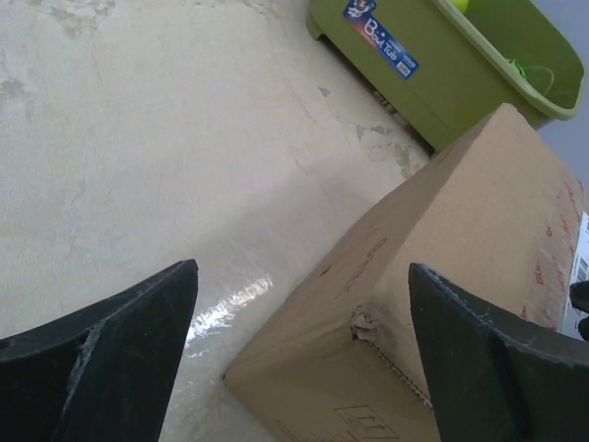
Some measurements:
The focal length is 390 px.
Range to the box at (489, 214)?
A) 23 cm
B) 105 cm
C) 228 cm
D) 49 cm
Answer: A) 23 cm
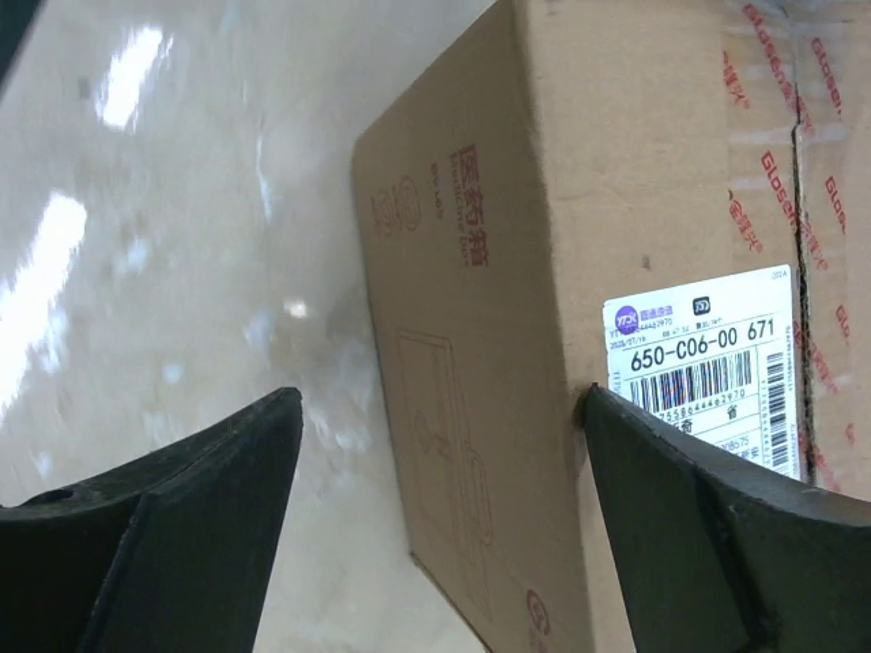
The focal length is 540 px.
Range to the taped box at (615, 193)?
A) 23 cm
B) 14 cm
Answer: B) 14 cm
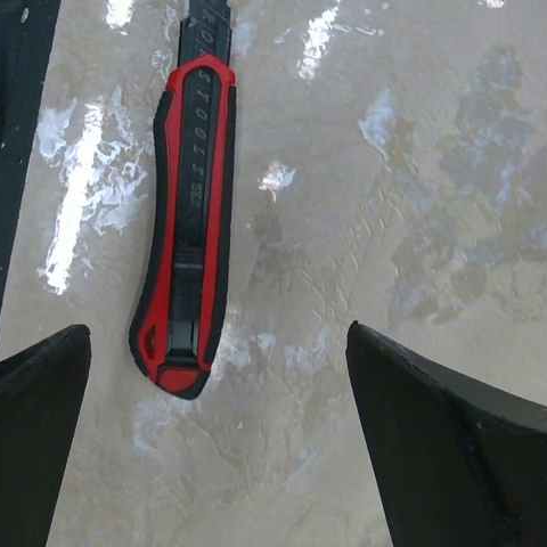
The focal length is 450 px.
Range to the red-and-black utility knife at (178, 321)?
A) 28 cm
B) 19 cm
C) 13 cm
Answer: B) 19 cm
